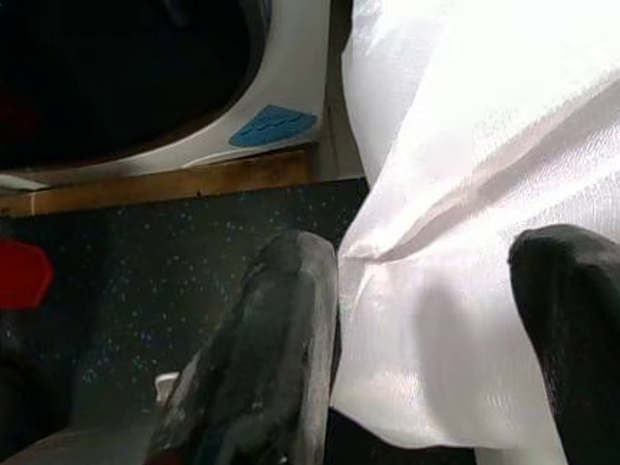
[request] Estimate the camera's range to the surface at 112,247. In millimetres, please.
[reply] 674 millimetres
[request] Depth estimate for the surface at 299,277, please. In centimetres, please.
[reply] 7.6 centimetres
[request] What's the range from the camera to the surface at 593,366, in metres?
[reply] 0.071 metres
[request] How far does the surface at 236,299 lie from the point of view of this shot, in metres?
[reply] 0.076 metres
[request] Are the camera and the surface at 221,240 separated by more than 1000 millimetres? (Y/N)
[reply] N
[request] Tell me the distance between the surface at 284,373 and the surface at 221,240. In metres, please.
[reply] 0.613 metres
